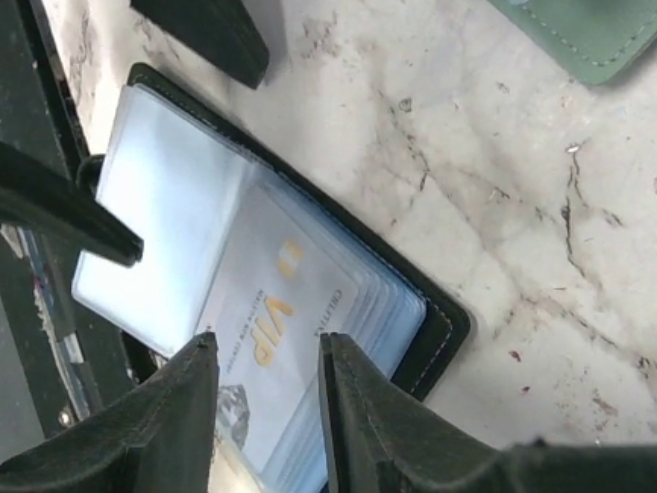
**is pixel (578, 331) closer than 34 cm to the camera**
yep

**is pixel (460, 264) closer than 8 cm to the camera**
nope

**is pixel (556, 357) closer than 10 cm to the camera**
nope

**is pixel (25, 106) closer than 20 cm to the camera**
nope

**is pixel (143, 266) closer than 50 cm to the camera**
yep

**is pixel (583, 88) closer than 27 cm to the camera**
yep

